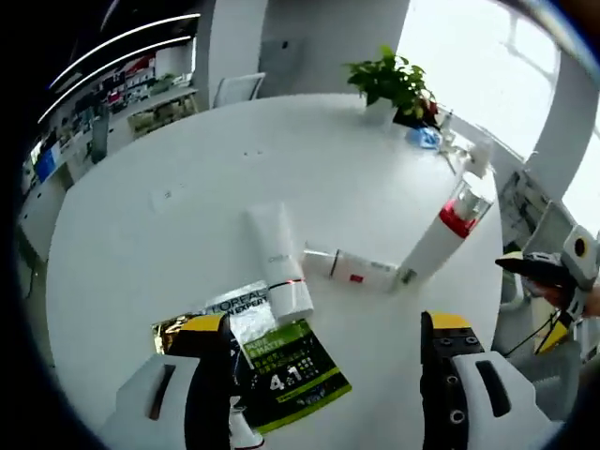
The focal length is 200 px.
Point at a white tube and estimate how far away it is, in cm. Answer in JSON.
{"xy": [291, 300], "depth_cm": 18.5}
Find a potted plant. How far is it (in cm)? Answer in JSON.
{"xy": [395, 89], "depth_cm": 58.5}
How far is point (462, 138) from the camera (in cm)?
115.3
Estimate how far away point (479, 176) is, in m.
0.59
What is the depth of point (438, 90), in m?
1.36
